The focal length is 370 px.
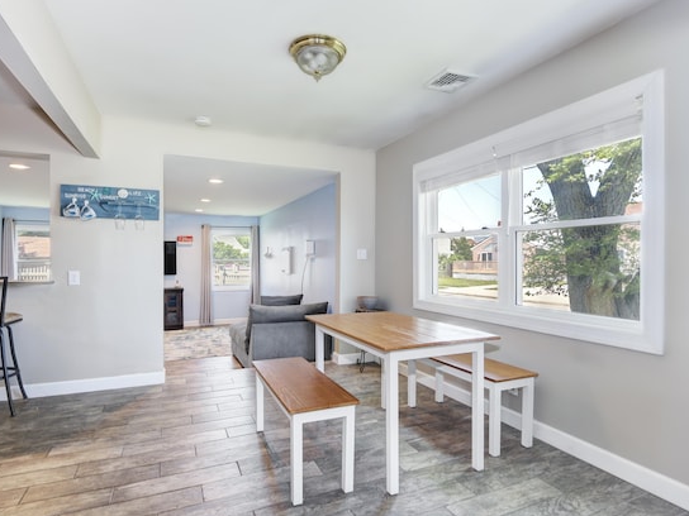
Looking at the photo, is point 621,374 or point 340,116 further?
point 340,116

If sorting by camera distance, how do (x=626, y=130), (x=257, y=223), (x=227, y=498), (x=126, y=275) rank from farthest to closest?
1. (x=257, y=223)
2. (x=126, y=275)
3. (x=626, y=130)
4. (x=227, y=498)

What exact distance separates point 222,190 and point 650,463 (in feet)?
17.2

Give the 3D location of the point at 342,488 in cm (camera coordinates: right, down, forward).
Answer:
(-1, 120, 193)

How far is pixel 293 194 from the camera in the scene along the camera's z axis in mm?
5868

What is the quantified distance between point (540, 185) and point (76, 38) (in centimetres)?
309

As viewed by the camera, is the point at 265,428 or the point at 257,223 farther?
the point at 257,223

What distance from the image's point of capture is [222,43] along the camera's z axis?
2.24 metres

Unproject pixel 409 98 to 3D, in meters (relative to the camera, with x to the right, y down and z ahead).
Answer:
(0.52, -1.30, 3.07)

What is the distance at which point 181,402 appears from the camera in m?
3.07

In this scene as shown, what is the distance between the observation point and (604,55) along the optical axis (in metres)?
2.23

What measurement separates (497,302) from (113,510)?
9.00ft

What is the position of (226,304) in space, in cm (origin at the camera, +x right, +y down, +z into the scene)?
(-262, 102, 807)

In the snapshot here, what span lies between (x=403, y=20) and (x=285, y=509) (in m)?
2.60

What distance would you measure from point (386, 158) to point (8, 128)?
3522mm

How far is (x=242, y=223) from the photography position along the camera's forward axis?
8.39 metres

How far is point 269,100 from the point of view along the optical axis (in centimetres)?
302

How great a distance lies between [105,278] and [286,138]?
7.37ft

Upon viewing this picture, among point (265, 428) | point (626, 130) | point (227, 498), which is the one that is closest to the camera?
point (227, 498)

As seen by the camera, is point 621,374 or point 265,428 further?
point 265,428

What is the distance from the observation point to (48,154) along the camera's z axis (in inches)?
122

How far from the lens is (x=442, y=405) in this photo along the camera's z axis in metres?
3.15

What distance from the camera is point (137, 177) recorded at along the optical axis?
134 inches
